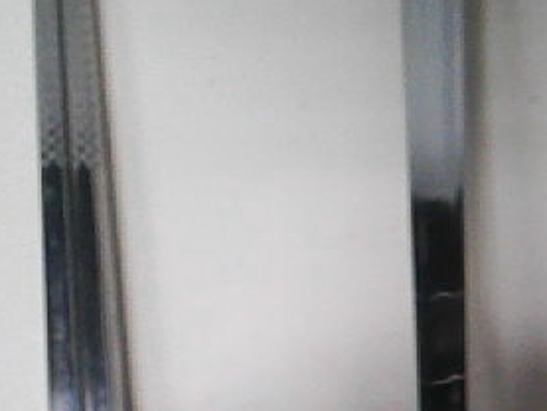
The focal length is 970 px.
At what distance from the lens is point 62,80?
0.144 metres

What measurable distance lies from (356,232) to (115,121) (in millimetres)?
38

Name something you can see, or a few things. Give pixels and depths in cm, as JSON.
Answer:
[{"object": "handle", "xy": [439, 135], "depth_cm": 13.2}, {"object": "chopsticks", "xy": [76, 293], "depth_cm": 14.0}]

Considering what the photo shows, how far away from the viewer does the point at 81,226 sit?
141 millimetres

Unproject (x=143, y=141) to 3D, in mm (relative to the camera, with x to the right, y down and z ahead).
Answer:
(-18, -9, 142)

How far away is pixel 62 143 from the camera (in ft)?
0.469

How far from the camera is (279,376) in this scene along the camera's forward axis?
13.5 cm

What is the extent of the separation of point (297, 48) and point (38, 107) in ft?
0.123

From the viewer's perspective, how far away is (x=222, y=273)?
0.138 m

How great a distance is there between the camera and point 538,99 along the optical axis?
5.10 inches

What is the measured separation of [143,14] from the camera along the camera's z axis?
14.3 centimetres

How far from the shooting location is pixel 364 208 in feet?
0.439

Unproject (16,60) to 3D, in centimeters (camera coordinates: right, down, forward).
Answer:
(-3.6, -2.0, 14.7)

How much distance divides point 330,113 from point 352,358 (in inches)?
1.34
